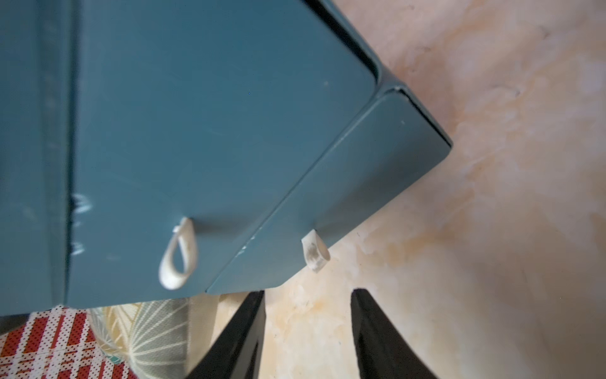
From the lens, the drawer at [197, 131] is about 65 mm away.
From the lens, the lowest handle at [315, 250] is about 126 mm away.
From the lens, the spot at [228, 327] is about 71 mm away.
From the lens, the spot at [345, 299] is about 156 mm away.
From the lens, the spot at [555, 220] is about 89 mm away.
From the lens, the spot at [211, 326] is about 210 mm away.
